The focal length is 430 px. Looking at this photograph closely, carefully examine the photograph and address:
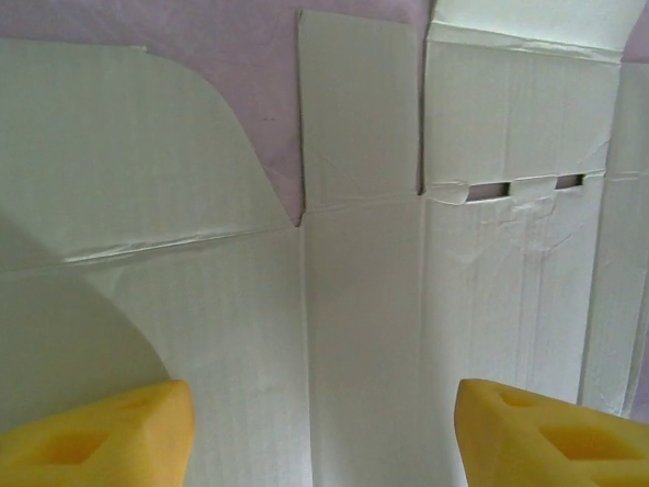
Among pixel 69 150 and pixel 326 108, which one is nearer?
pixel 69 150

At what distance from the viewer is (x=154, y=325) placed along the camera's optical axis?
90 mm

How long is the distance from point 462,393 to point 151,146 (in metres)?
0.080

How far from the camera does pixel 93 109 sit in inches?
3.02

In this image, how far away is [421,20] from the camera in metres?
0.112

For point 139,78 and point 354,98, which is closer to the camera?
point 139,78

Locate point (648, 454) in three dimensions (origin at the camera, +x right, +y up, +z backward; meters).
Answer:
(0.046, -0.030, -0.061)

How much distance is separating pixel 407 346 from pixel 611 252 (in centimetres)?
12.2

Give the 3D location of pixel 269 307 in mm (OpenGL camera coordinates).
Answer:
(-13, -15, -103)

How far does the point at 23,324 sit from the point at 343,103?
0.267 feet

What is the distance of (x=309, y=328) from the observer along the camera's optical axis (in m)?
0.111

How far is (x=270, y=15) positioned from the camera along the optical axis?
0.298 feet

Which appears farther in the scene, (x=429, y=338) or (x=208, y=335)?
(x=429, y=338)

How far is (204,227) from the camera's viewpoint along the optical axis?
9.1cm

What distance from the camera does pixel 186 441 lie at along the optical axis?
0.294ft

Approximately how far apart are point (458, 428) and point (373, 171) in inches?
2.52

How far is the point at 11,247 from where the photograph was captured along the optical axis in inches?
2.91

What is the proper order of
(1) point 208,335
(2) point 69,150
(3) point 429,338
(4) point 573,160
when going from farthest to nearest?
(4) point 573,160 → (3) point 429,338 → (1) point 208,335 → (2) point 69,150

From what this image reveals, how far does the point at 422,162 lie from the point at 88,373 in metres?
0.097

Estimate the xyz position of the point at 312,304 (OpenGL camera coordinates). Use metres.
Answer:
(-0.003, -0.016, -0.110)

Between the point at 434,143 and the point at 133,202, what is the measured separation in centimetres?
8.2

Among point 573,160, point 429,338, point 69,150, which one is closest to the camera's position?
point 69,150

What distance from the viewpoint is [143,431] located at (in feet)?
0.228
